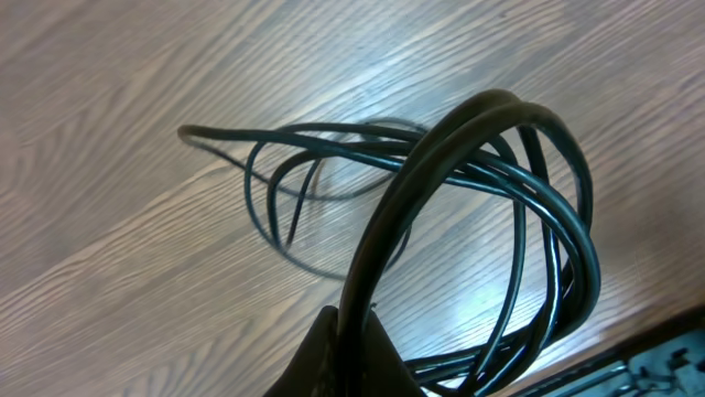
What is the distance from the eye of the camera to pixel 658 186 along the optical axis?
340mm

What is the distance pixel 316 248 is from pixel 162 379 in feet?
0.792

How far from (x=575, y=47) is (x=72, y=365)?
639mm

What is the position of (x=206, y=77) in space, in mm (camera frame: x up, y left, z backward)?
(124, 150, -364)

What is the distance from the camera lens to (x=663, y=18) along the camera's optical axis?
324 mm

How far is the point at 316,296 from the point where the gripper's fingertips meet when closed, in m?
0.296

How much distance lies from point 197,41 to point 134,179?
160mm

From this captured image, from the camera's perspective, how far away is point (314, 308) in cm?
38.2

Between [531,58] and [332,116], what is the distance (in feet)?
0.647

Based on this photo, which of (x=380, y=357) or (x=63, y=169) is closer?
(x=380, y=357)

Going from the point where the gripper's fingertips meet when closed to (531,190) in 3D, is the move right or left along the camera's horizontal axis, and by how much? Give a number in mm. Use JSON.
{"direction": "right", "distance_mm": 62}

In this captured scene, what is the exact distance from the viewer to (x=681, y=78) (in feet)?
1.077

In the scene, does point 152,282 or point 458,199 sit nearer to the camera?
point 458,199

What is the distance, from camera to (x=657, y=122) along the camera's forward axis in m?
0.334

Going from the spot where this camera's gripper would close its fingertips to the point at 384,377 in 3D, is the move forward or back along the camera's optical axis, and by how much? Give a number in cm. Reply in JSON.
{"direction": "back", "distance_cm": 3.6}

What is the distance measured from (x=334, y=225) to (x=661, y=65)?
1.124 feet

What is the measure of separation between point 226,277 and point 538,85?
1.216ft

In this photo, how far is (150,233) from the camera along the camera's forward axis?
388mm

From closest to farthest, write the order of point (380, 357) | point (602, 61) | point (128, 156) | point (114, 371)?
point (380, 357) → point (602, 61) → point (128, 156) → point (114, 371)

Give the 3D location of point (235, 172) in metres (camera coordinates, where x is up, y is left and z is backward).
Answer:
(0.028, 0.123, -0.372)

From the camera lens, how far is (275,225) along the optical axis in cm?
37.5

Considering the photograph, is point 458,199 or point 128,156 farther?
point 128,156

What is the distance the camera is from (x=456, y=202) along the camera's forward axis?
0.357 metres

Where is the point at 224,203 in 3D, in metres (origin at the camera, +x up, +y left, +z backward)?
(-0.005, 0.136, -0.377)

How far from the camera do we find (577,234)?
123 millimetres

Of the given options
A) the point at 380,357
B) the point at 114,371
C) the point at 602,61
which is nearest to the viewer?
the point at 380,357

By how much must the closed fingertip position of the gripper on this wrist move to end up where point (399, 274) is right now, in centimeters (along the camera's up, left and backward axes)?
(-4.4, -4.8, -27.5)
